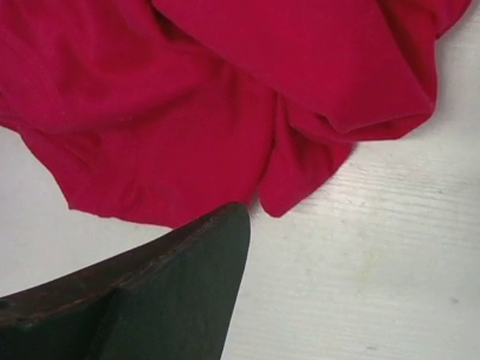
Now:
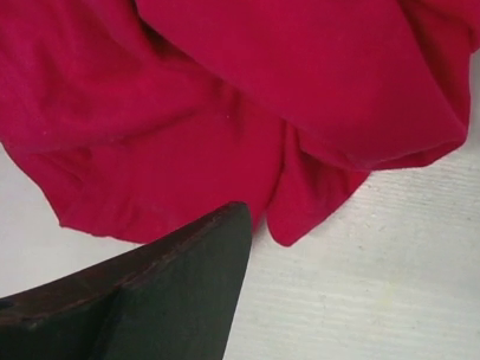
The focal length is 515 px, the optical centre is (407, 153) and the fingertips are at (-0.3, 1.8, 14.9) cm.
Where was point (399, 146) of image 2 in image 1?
[375, 115]
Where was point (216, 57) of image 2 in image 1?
[219, 38]
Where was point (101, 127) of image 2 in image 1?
[112, 107]
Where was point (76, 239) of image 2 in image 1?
[82, 222]
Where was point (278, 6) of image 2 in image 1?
out of view
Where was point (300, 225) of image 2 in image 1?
[289, 197]
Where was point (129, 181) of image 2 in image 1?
[134, 164]
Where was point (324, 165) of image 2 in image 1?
[310, 141]
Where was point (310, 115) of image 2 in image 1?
[296, 85]
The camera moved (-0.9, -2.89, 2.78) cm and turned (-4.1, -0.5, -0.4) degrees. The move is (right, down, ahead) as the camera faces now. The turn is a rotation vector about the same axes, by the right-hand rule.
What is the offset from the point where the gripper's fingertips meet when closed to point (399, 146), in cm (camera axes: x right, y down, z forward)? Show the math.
Match in image 1: (375, 115)
Lens distortion: small
Without the rotation = (375, 115) rotated by (4.1, 0.5, 0.4) degrees = (380, 78)
Disparity in y = 78 - 146 = -68 px
Pixels from centre = 78 - 153 = -75 px
Depth = (focal length · move down - pixels from centre · move ahead) / disparity = (515 · (-2.89) - (-75) · 2.78) / (-68) = (-1488.35 - (-208.5)) / (-68) = -1279.85 / (-68) = 18.8 cm
Right of the camera = (x - centre x) · depth / focal length = (399 - 407) · 18.8 / 515 = -0.3 cm
Down from the camera = (y - centre y) · depth / focal length = (146 - 153) · 18.8 / 515 = -0.3 cm
Offset = (right, down, depth) - fingertips = (-0.3, -0.3, 18.8) - (-0.3, 1.8, 14.9) = (0.0, -2.1, 3.9) cm
Between the fingers? no
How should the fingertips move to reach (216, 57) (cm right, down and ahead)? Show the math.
Match in image 1: (219, 38)
Lens distortion: small
Without the rotation = (219, 38) rotated by (4.1, 0.5, 0.4) degrees = (222, -2)
Disparity in y = -2 - 57 = -59 px
Pixels from centre = -2 - 153 = -155 px
Depth = (focal length · move down - pixels from centre · move ahead) / disparity = (515 · (-2.89) - (-155) · 2.78) / (-59) = (-1488.35 - (-430.9)) / (-59) = -1057.45 / (-59) = 17.9 cm
Right of the camera = (x - centre x) · depth / focal length = (216 - 407) · 17.9 / 515 = -6.6 cm
Down from the camera = (y - centre y) · depth / focal length = (57 - 153) · 17.9 / 515 = -3.3 cm
Offset = (right, down, depth) - fingertips = (-6.6, -3.3, 17.9) - (-0.3, 1.8, 14.9) = (-6.3, -5.1, 3.0) cm
Between the fingers? no
